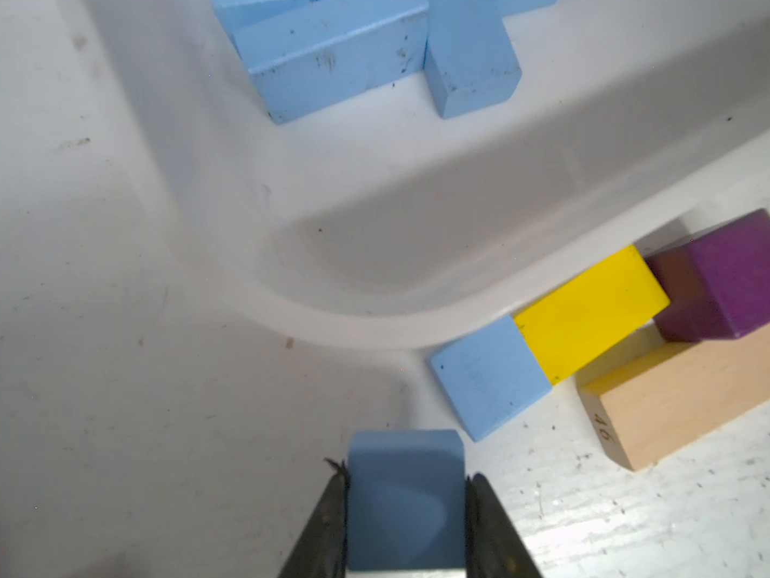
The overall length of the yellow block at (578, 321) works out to 4.8 centimeters.
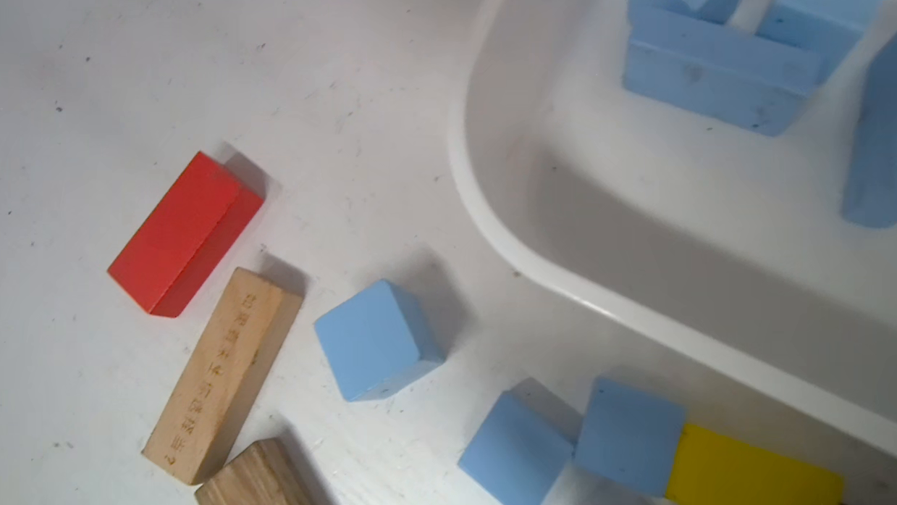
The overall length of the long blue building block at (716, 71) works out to 5.9 centimeters.
